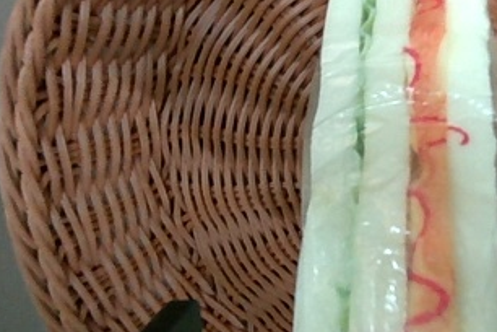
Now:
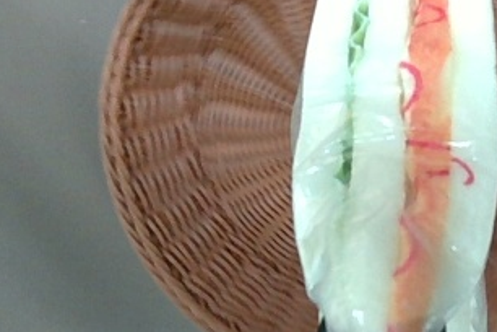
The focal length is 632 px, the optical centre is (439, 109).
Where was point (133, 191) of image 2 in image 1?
[50, 228]
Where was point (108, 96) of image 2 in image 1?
[15, 66]
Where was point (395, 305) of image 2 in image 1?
moved
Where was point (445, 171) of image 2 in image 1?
moved
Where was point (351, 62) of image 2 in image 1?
moved
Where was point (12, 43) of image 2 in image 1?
out of view
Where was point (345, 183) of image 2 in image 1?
moved
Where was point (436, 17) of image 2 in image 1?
moved
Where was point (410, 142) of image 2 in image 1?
moved
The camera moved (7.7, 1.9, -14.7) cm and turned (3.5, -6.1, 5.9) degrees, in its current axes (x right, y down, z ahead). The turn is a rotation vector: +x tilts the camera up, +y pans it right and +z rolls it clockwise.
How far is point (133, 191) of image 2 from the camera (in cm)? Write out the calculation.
Match in image 1: (50, 228)
Lens distortion: small
With the camera's turn undone = (50, 228) rotated by (-3.5, 6.1, -5.9) degrees = (148, 295)
Shift in y = 295 − 191 = 104 px
Pixels from centre = 295 − 109 = 186 px
Depth = (focal length × move down − pixels from centre × move ahead) / shift = (632 × 1.9 − 186 × (-14.7)) / 104 = (1200.8 − (-2734.2)) / 104 = 3935 / 104 = 37.8 cm
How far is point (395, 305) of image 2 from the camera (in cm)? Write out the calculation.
Match in image 1: it moved, so can't triangulate
Depth ≈ 12.7 cm
